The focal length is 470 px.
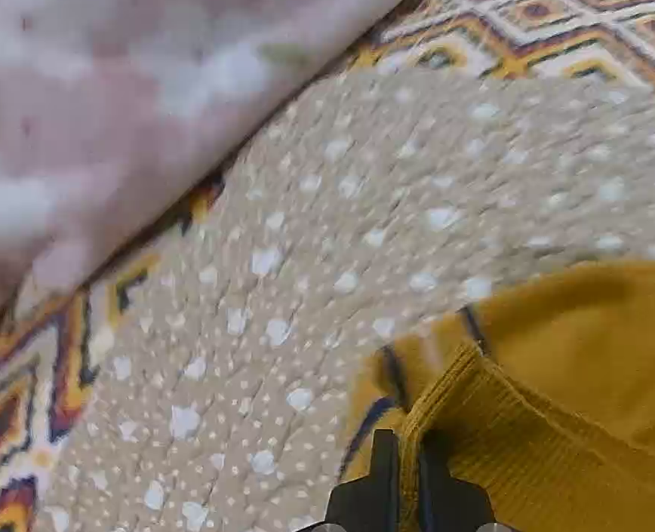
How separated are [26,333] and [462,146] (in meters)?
0.328

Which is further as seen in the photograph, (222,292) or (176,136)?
(176,136)

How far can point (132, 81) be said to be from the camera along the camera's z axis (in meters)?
0.276

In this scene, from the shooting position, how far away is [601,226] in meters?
0.202

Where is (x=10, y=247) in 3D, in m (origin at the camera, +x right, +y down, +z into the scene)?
(-0.230, -0.021, 0.278)

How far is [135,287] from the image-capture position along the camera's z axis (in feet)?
0.883

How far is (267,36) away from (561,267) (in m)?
0.276

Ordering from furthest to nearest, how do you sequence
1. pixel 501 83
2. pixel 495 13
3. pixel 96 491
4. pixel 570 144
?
pixel 495 13 > pixel 501 83 > pixel 570 144 > pixel 96 491

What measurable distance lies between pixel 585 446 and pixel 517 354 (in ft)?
0.150

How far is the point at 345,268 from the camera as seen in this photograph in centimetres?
23.0

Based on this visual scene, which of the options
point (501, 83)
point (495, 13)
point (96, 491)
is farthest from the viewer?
point (495, 13)

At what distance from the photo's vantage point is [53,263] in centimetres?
29.4

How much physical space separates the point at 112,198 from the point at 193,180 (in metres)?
0.061

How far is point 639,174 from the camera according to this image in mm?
214

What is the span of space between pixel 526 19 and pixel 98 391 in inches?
17.44

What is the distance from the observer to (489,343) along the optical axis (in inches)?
6.53

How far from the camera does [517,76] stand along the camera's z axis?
0.296 m

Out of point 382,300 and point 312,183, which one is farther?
point 312,183

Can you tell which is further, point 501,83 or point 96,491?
point 501,83

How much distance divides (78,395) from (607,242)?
0.978ft

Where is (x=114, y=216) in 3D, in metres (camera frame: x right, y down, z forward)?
(-0.143, -0.036, 0.287)

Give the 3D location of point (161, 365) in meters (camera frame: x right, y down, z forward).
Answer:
(-0.088, 0.049, 0.227)

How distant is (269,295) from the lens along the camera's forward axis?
0.233 m
